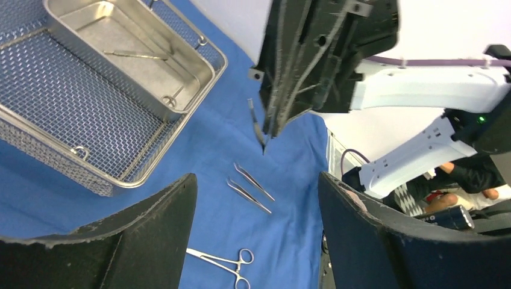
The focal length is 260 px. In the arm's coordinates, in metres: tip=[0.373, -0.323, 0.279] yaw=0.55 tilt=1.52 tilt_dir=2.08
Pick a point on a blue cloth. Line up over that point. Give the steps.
Blue cloth: at (48, 206)
Going straight down, the gripper lands at: (125, 259)
Gap right in the picture ≈ -0.097 m
Gap up in the picture ≈ 0.042 m
Picture right, in the arm's axes = (cos(yaw), sin(yaw)) = (cos(0.55), sin(0.55)) = (0.853, 0.523)
Picture up, in the arm's axes = (-sin(yaw), cos(yaw)) = (-0.523, 0.853)
Move = gap right · picture right + gap up · picture up = -0.097 · (0.853, 0.523) + 0.042 · (-0.523, 0.853) = (-0.105, -0.015) m
Goal = tip + move = (0.373, -0.323) + (-0.105, -0.015) = (0.268, -0.338) m
Distance to move = √((-0.105)² + (-0.015)²) = 0.106 m
Lined up already (within 0.02 m)? 0.106 ≥ 0.02, so no
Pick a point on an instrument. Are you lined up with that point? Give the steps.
Instrument: at (206, 257)
Going straight down, the gripper lands at: (125, 259)
Gap right in the picture ≈ 0.113 m
Gap up in the picture ≈ 0.018 m
Picture right, in the arm's axes = (cos(yaw), sin(yaw)) = (cos(0.55), sin(0.55)) = (0.853, 0.523)
Picture up, in the arm's axes = (-sin(yaw), cos(yaw)) = (-0.523, 0.853)
Move = gap right · picture right + gap up · picture up = 0.113 · (0.853, 0.523) + 0.018 · (-0.523, 0.853) = (0.087, 0.074) m
Goal = tip + move = (0.373, -0.323) + (0.087, 0.074) = (0.460, -0.249) m
Distance to move = √(0.087² + 0.074²) = 0.114 m
Lined up (within 0.02 m)? 0.114 ≥ 0.02, so no
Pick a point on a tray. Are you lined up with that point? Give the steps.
Tray: at (112, 32)
Going straight down, the gripper lands at: (125, 259)
Gap right in the picture ≈ -0.125 m
Gap up in the picture ≈ 0.345 m
Picture right, in the arm's axes = (cos(yaw), sin(yaw)) = (cos(0.55), sin(0.55)) = (0.853, 0.523)
Picture up, in the arm's axes = (-sin(yaw), cos(yaw)) = (-0.523, 0.853)
Move = gap right · picture right + gap up · picture up = -0.125 · (0.853, 0.523) + 0.345 · (-0.523, 0.853) = (-0.287, 0.229) m
Goal = tip + move = (0.373, -0.323) + (-0.287, 0.229) = (0.086, -0.094) m
Distance to move = √((-0.287)² + 0.229²) = 0.367 m
Lined up (within 0.02 m)? 0.367 ≥ 0.02, so no
